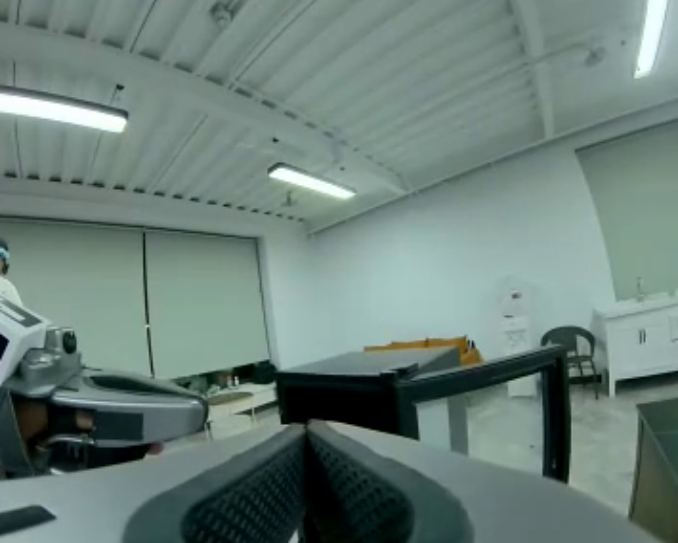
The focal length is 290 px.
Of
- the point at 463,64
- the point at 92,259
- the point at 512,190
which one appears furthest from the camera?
the point at 512,190

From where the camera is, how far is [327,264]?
4695 mm

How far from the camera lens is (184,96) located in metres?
1.591

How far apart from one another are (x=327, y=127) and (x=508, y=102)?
5.974ft

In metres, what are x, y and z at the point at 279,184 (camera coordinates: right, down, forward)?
(-0.738, -1.105, 3.520)

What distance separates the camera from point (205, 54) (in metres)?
1.457

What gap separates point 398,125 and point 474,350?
2.605 meters

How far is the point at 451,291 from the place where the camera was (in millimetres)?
3518

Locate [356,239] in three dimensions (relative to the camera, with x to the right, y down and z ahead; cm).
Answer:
(26.6, -48.4, 441.5)

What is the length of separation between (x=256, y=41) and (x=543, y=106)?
2.557 meters

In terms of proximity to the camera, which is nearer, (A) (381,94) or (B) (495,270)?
(A) (381,94)

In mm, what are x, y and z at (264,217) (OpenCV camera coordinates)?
(-1154, -857, 4363)

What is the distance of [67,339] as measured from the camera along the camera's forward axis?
16.1cm

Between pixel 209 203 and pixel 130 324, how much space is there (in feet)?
6.146

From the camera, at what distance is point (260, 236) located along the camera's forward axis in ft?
13.930

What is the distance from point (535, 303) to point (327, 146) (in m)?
2.803

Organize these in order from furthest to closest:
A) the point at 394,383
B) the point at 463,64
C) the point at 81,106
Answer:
the point at 463,64 > the point at 81,106 > the point at 394,383

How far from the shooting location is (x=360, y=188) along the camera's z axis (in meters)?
3.949

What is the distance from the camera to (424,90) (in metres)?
2.245

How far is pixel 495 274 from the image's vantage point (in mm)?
3234

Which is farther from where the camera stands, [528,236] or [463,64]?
[528,236]

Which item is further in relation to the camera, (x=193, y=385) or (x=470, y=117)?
(x=193, y=385)

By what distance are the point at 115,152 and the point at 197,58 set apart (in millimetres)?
1337
